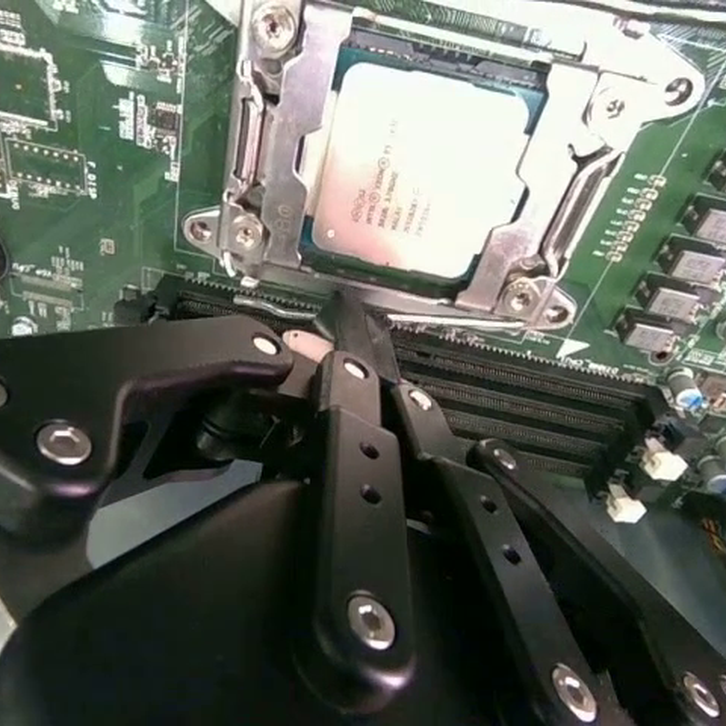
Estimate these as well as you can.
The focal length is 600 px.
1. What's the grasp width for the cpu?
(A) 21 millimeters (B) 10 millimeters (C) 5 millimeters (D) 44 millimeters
D
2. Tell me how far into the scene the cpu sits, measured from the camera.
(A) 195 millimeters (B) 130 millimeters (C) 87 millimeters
B
